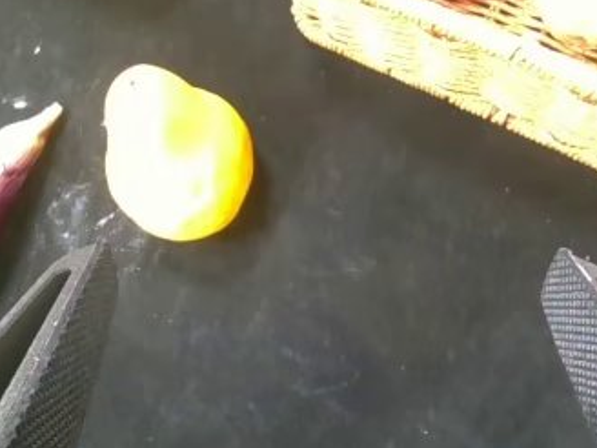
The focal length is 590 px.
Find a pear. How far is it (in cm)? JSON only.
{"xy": [177, 153], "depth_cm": 26.0}
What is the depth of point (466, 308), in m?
0.268
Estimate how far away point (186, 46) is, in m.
0.333
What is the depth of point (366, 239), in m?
0.286
